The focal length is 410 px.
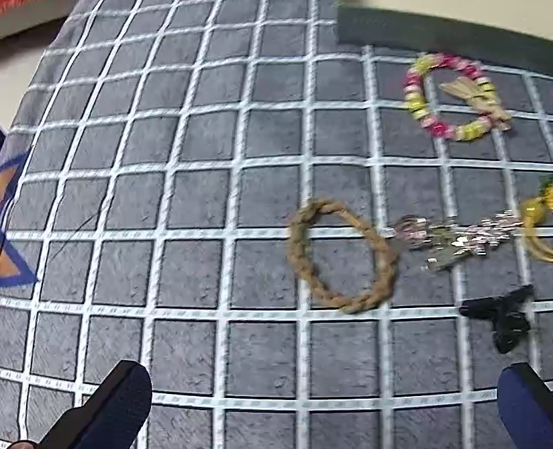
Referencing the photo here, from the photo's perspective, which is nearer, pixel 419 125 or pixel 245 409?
pixel 245 409

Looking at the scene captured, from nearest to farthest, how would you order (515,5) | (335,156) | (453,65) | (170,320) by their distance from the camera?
(170,320), (335,156), (453,65), (515,5)

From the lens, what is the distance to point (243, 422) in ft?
0.583

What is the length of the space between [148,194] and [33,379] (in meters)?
0.128

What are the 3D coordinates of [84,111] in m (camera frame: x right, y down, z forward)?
(-0.141, -0.082, 0.270)

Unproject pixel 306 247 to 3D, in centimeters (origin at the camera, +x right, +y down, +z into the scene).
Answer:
(1.5, 1.2, 21.1)

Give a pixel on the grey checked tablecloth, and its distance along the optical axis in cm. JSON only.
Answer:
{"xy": [196, 135], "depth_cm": 24.8}

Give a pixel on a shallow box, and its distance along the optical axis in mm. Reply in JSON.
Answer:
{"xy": [492, 41], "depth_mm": 236}

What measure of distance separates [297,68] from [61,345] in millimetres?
225

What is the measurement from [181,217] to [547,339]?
0.208 metres

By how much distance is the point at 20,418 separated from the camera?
0.607 feet

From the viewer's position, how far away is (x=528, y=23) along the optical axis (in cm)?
27.0

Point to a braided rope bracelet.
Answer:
(343,255)

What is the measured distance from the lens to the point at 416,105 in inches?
9.27

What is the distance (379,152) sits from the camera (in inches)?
9.05

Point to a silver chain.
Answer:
(458,235)

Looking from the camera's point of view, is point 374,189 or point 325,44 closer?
point 374,189

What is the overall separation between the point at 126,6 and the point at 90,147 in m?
0.162

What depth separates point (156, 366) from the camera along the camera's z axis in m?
0.193

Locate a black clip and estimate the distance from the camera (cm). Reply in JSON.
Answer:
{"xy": [502, 316], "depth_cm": 17.6}

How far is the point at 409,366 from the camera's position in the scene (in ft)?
0.590

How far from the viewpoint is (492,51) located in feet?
0.802
